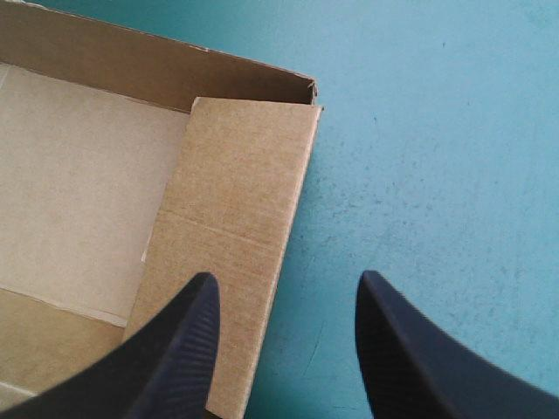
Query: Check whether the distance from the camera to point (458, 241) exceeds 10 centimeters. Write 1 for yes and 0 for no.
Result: 1
